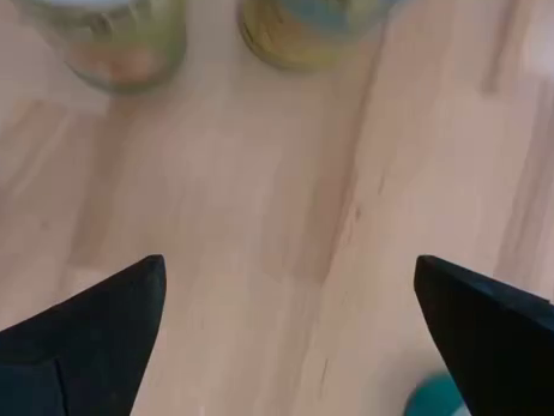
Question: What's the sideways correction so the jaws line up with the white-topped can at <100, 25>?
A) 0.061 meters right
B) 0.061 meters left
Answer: B

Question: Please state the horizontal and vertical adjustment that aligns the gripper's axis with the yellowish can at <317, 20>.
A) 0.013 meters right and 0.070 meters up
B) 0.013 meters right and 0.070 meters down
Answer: A

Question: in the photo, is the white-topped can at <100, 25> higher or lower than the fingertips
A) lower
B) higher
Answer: B

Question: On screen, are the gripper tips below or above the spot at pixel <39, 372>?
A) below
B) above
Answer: B

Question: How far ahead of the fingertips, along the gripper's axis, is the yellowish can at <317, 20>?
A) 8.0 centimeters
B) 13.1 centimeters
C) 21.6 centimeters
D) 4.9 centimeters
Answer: A

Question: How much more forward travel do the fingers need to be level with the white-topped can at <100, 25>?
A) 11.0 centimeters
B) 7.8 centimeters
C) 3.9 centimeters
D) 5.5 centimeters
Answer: C

